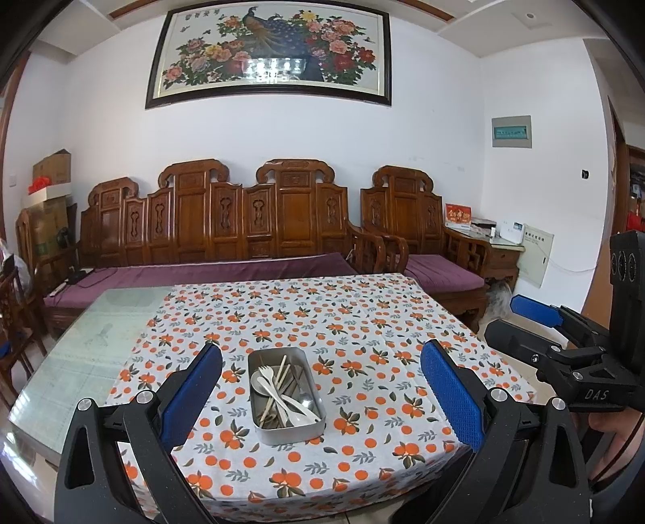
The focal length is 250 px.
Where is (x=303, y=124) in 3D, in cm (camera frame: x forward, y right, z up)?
(147.2, -13.0, 102.2)

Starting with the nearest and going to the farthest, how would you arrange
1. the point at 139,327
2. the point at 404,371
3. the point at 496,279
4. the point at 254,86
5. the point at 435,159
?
the point at 404,371, the point at 139,327, the point at 254,86, the point at 496,279, the point at 435,159

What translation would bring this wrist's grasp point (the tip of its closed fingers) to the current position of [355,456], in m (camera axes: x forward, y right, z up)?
(0.198, 0.055, -0.267)

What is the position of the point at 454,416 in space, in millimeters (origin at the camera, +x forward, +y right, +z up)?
(75, 51, -55)

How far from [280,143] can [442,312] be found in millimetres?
1421

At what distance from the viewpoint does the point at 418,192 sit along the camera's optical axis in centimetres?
173.3

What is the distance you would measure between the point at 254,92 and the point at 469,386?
1846mm

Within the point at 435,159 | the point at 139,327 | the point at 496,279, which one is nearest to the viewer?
the point at 139,327

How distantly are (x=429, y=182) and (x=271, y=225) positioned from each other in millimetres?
1252

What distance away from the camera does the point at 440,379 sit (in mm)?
91

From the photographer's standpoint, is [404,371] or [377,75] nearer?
[404,371]

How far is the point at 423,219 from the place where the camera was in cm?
176.7

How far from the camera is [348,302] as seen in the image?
33.09 inches

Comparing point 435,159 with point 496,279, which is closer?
point 496,279

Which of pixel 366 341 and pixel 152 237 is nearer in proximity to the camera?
pixel 366 341

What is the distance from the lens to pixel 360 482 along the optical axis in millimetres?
281

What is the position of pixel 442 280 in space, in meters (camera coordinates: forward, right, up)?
(1.266, 0.667, -0.033)

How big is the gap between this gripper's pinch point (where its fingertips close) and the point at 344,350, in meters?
0.50

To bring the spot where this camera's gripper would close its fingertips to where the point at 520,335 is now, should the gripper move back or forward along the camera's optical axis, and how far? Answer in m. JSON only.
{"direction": "back", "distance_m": 0.023}

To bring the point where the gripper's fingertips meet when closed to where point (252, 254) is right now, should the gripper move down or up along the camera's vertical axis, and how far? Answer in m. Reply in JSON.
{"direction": "up", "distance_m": 0.166}

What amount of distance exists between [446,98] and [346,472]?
8.006 ft

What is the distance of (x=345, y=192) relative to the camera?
5.362 ft

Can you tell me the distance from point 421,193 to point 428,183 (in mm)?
117

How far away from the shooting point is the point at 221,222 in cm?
149.7

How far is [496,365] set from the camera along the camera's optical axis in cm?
51.2

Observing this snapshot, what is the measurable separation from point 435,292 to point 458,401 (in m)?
1.27

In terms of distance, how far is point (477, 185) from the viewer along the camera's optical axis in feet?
6.13
